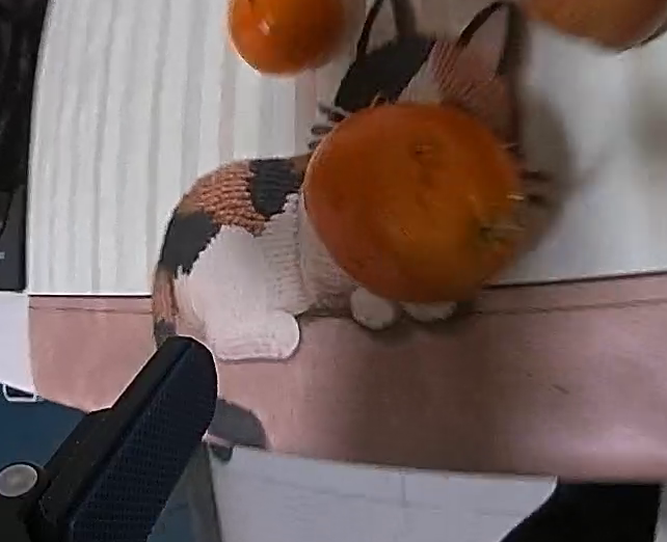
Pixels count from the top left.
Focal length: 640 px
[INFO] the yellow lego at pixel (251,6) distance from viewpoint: Yellow lego not visible
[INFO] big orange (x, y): (415,218)
